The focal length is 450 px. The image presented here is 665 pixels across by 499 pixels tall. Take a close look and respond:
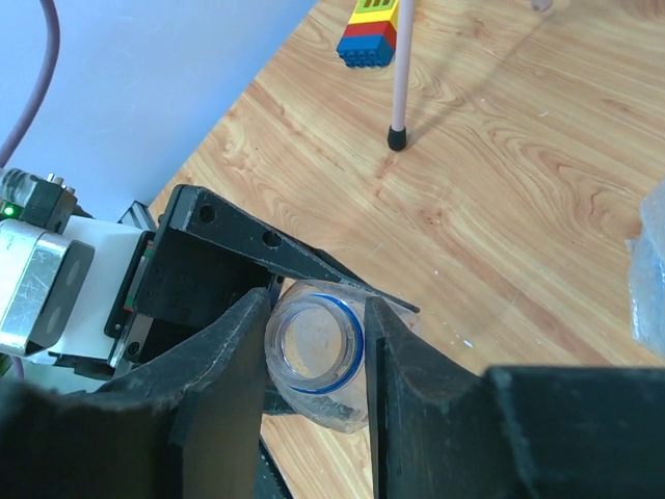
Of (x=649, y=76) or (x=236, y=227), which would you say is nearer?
(x=236, y=227)

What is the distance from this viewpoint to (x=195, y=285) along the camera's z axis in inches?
7.91

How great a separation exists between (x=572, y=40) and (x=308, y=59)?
342 mm

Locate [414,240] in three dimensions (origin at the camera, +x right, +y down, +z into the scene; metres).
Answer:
(0.078, -0.009, 0.429)

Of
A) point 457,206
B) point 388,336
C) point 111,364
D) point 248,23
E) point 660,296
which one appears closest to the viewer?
point 388,336

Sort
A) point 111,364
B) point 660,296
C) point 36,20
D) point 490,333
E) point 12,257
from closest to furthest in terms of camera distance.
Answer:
point 12,257
point 111,364
point 660,296
point 490,333
point 36,20

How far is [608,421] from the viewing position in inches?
1.25

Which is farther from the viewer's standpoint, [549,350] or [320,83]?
[320,83]

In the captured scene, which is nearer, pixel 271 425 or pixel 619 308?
pixel 619 308

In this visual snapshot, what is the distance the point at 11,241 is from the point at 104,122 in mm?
562

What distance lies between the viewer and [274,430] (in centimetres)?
43.8

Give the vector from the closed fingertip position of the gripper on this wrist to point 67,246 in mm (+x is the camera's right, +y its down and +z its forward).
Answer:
(-86, -18, 3)

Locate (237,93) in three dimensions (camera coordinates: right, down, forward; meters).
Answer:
(-0.151, -0.248, 0.706)

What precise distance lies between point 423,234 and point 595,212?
0.475 ft

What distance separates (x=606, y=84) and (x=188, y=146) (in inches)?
22.76

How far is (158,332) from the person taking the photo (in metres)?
0.20

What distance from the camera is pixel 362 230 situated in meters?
0.47

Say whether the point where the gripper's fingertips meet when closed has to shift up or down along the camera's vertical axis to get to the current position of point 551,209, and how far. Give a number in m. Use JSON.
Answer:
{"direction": "up", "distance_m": 0.050}

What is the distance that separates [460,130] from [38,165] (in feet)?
1.87

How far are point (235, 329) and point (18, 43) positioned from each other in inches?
24.23

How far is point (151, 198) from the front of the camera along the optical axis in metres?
0.74

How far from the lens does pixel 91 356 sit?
0.19 m

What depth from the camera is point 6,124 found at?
57.3 cm

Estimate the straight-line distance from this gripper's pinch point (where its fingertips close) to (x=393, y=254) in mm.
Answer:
295

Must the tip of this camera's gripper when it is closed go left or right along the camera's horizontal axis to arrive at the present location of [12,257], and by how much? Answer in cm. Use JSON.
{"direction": "left", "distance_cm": 10.1}

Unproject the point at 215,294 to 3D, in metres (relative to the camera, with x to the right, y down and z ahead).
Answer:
(-0.055, 0.021, 0.209)

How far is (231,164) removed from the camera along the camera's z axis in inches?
25.05
